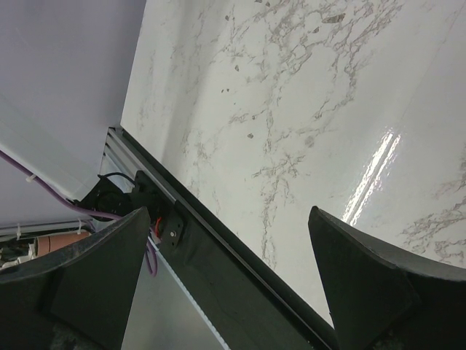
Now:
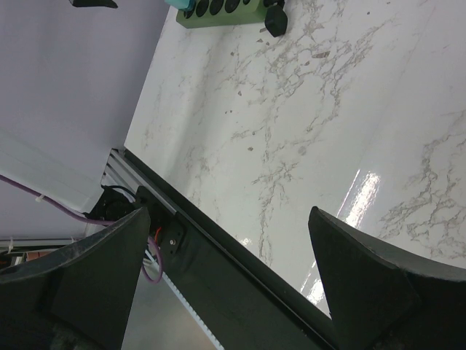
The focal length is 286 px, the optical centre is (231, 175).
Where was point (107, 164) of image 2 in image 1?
[106, 144]
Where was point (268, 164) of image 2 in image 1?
[270, 155]
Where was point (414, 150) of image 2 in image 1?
[451, 150]
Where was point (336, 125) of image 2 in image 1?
[350, 111]
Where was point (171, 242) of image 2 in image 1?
[172, 234]
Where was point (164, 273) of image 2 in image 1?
[167, 264]
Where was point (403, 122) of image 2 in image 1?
[438, 111]
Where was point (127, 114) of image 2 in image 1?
[122, 89]
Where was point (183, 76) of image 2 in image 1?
[175, 46]
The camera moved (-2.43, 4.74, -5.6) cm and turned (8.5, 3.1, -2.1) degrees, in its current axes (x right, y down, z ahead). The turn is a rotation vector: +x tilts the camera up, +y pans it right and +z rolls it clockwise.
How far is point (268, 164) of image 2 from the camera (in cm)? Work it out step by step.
Same point in image 1: (270, 155)
Lens distortion: small
With the camera's turn undone = (270, 155) rotated by (-8.5, -3.1, 2.1) degrees = (254, 199)
Shift in y = 199 − 164 = 35 px
Pixels from centre = 199 − 175 = 24 px
Depth = (focal length × move down − pixels from centre × move ahead) ÷ shift = (286 × 4.74 − 24 × (-5.6)) ÷ 35 = (1355.64 − (-134.4)) ÷ 35 = 1490.04 ÷ 35 = 42.6 cm
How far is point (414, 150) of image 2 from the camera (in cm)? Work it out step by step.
Same point in image 1: (451, 150)
Lens distortion: small
With the camera's turn undone = (451, 150) rotated by (-8.5, -3.1, 2.1) degrees = (427, 200)
Shift in y = 200 − 150 = 50 px
Pixels from centre = 200 − 175 = 25 px
Depth = (focal length × move down − pixels from centre × move ahead) ÷ shift = (286 × 4.74 − 25 × (-5.6)) ÷ 50 = (1355.64 − (-140)) ÷ 50 = 1495.64 ÷ 50 = 29.9 cm
